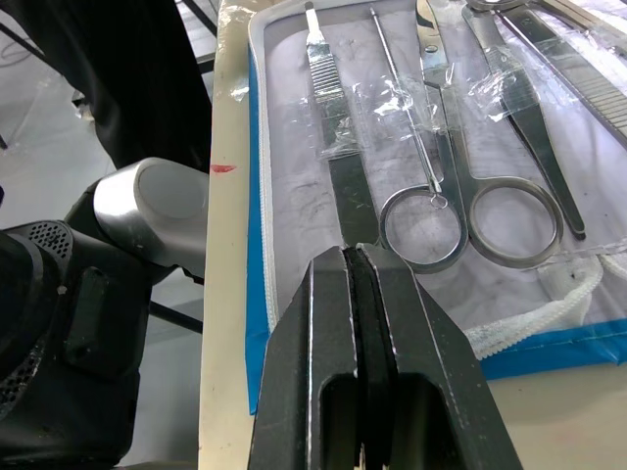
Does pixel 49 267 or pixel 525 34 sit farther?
pixel 49 267

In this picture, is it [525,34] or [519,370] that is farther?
[525,34]

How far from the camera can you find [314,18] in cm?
18.7

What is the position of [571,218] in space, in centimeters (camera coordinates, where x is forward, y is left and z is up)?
(10.1, -6.9, 0.4)

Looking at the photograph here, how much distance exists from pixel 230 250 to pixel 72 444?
0.161m

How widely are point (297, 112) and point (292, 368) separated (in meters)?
0.111

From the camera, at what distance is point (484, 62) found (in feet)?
0.463

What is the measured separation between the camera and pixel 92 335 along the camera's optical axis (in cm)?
21.0

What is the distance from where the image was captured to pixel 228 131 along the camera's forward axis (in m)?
0.153

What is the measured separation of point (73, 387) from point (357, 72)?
0.677 ft

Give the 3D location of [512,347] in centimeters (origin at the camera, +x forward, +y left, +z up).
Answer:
(8.9, -4.6, -2.7)

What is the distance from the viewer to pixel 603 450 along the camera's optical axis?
0.077 metres

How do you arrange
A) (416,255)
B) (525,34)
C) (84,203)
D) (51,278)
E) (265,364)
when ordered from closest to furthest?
(265,364) → (416,255) → (525,34) → (51,278) → (84,203)

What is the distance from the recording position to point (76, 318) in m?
0.207

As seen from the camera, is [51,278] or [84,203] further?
[84,203]

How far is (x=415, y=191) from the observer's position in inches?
4.55

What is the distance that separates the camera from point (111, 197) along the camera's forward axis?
0.294m

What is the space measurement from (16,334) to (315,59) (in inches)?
7.41

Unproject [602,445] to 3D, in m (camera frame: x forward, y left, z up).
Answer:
(0.078, -0.059, -0.043)

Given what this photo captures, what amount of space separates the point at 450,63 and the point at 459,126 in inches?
1.40

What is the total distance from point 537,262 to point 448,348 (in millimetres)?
49

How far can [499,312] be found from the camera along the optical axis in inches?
3.70

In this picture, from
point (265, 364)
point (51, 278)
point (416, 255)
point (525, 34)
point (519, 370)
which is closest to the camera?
point (265, 364)
